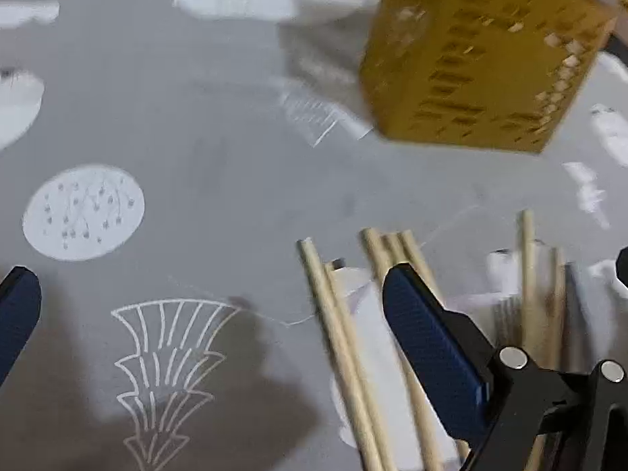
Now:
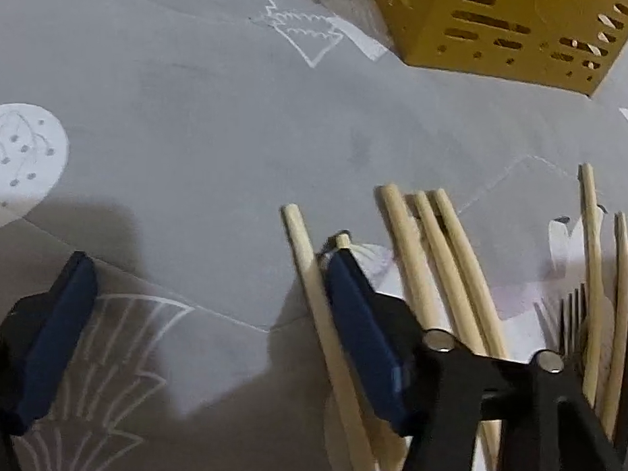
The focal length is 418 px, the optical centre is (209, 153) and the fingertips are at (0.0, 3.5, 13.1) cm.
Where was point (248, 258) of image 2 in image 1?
[275, 276]
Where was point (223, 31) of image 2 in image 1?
[247, 115]
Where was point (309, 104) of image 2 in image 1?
[313, 173]
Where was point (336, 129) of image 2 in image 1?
[332, 189]
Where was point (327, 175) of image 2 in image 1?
[325, 221]
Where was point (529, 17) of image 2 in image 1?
[481, 101]
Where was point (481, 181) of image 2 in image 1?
[437, 225]
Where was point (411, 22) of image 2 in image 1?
[389, 107]
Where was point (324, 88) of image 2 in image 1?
[324, 160]
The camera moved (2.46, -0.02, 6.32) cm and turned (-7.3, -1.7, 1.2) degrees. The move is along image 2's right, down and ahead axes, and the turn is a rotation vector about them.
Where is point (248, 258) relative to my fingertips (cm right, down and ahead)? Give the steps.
In image 1: (275, 276)
Lens distortion: too large to triangulate
Estimated depth ≈ 12.3 cm
Right of the camera = (x - centre x) · depth / focal length = (248 - 209) · 12.3 / 418 = 1.1 cm
Down from the camera = (y - centre y) · depth / focal length = (258 - 153) · 12.3 / 418 = 3.1 cm
Offset = (right, down, depth) - fingertips = (1.1, 3.1, 12.3) - (0.0, 3.5, 13.1) = (1.1, -0.4, -0.8) cm
Between the fingers? yes
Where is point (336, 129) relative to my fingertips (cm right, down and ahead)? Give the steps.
In image 1: (332, 189)
Lens distortion: small
Without the rotation = (332, 189) rotated by (7.3, 1.7, -1.2) degrees = (345, 133)
Disparity in x = 345 - 336 = 9 px, too small to triangulate
Estimated depth ≈ 15.3 cm
Right of the camera ≈ 4.8 cm
Down from the camera ≈ -0.9 cm
Offset = (right, down, depth) - fingertips = (4.8, -0.9, 15.3) - (0.0, 3.5, 13.1) = (4.8, -4.4, 2.2) cm
Between the fingers? no
